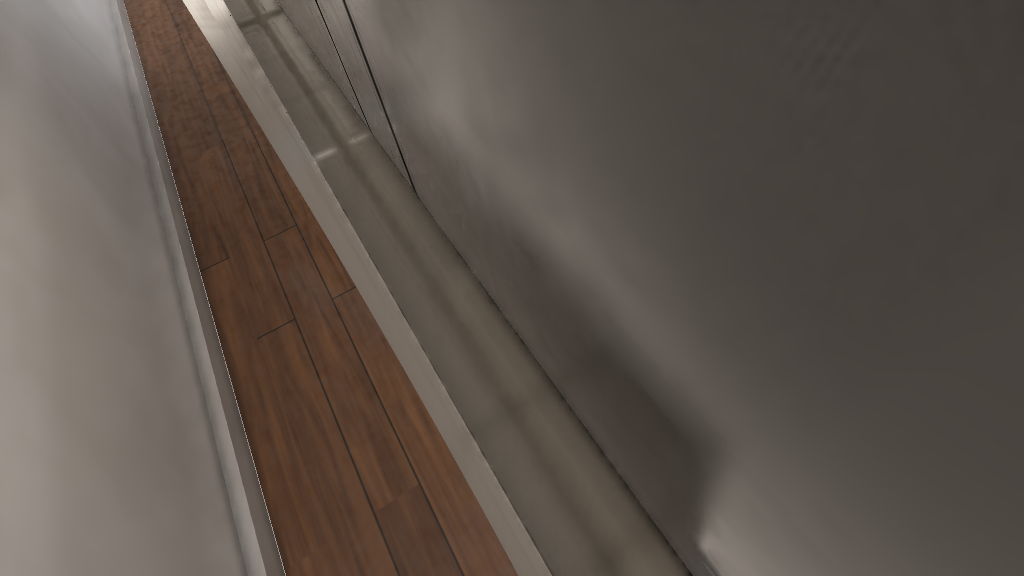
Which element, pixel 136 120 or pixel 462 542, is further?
pixel 136 120

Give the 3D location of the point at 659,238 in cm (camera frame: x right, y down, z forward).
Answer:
(4.0, -1.3, 12.9)

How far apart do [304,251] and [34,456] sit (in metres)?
1.063

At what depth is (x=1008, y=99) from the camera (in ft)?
0.174

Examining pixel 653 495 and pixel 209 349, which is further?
pixel 209 349

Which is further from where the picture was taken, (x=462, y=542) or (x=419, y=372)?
(x=462, y=542)

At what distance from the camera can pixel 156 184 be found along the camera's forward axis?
187.0cm

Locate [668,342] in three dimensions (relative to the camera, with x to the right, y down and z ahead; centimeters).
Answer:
(5.1, 1.8, 15.5)

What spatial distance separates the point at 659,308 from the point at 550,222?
0.208ft

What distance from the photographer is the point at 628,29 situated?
0.099 metres

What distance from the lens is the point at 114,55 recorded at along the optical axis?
2344mm

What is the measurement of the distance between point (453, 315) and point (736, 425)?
0.905ft

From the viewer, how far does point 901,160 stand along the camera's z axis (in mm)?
66

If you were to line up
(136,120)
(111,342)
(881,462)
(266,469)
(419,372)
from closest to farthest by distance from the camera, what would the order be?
(419,372)
(881,462)
(111,342)
(266,469)
(136,120)

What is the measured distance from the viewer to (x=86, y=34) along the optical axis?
2106mm

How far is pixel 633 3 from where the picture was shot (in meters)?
0.094

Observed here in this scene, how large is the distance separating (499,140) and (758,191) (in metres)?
0.126

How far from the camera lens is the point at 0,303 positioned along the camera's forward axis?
832mm

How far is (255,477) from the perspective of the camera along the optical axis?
1272 millimetres

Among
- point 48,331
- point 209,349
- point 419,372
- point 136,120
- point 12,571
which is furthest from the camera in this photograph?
point 136,120

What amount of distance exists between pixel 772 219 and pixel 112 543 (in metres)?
1.081

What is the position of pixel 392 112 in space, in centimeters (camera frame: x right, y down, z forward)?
(-9.3, -13.7, 37.0)

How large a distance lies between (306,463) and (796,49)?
145.9 centimetres
